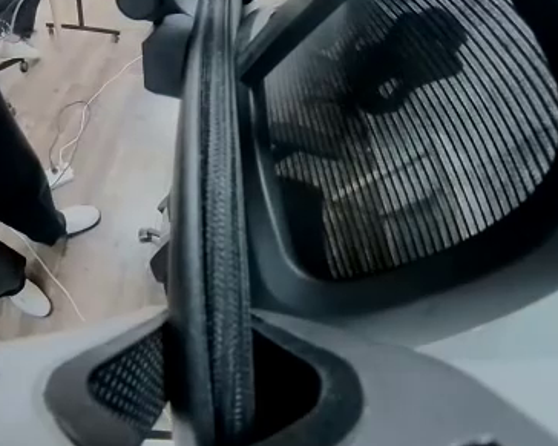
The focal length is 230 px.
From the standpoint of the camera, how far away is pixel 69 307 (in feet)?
2.285

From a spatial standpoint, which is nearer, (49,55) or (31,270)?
(31,270)

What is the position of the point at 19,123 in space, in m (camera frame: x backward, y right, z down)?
(-0.671, -1.361, -0.509)

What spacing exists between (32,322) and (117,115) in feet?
3.708

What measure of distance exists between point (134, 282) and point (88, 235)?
301 millimetres

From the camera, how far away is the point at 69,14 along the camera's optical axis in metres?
0.851

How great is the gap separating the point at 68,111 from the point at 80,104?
0.264ft

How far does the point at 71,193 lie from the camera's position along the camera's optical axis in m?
0.795

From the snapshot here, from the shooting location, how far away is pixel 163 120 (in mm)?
1120

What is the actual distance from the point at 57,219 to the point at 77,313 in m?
0.408

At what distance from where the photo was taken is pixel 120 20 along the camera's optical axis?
110.9 centimetres

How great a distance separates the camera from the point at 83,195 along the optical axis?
0.827m

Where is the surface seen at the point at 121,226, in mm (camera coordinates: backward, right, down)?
(-894, -704, 30)

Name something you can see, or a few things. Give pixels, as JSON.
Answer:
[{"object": "backrest", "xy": [212, 264]}]

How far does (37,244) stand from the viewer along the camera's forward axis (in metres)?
0.662

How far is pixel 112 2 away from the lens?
110.6 cm

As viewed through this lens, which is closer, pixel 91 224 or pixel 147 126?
pixel 91 224
